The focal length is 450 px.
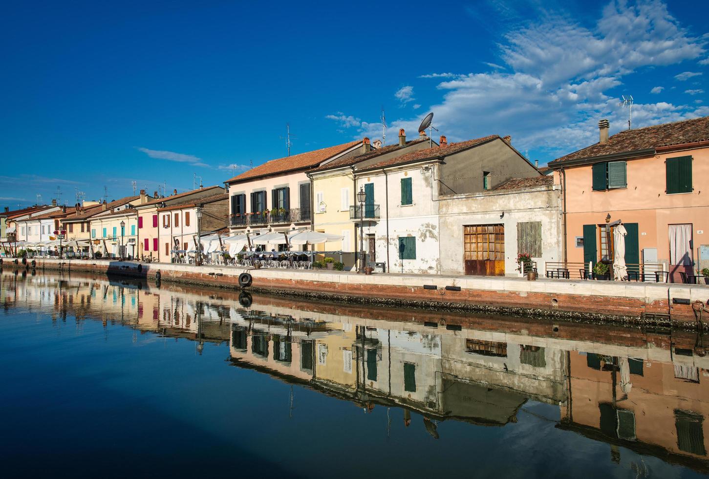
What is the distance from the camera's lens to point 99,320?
19.5 m

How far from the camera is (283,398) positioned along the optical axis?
940cm

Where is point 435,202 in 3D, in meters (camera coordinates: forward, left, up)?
(23.17, -4.17, 1.92)

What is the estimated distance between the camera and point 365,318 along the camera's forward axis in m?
18.2

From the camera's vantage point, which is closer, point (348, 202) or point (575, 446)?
point (575, 446)

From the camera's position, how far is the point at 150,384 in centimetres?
1041

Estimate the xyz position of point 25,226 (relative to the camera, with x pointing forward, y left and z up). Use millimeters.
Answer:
(68188, 49783, 1957)

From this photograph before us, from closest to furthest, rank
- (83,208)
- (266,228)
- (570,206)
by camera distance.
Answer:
1. (570,206)
2. (266,228)
3. (83,208)

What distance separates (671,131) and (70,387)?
863 inches

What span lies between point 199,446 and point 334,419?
239 centimetres

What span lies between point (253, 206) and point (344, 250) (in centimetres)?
1052

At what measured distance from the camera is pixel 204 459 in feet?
22.1

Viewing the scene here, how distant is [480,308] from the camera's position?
1766 cm

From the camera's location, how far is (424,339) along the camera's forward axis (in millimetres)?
14305

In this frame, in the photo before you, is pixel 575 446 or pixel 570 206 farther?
pixel 570 206

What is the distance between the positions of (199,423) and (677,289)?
14.0 m

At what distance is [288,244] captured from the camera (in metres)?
27.8

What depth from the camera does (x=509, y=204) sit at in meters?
20.7

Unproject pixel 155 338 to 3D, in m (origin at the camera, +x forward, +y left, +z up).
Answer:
(15.91, 7.03, -3.49)

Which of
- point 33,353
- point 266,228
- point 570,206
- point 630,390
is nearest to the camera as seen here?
point 630,390

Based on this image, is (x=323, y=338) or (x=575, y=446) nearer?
(x=575, y=446)

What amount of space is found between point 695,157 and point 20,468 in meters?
20.7

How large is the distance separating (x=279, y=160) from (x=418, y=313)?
22911mm
